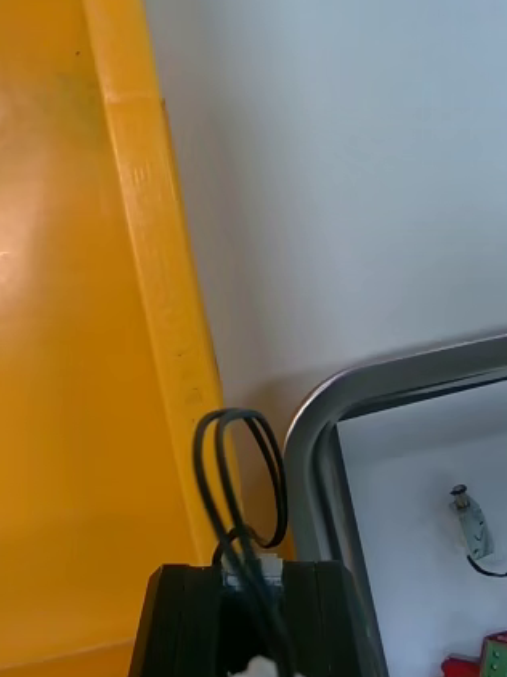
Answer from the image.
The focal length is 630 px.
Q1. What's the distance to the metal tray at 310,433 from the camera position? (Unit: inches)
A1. 9.0 inches

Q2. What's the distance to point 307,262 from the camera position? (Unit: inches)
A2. 9.8 inches

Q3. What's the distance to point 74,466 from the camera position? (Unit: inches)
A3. 10.0 inches

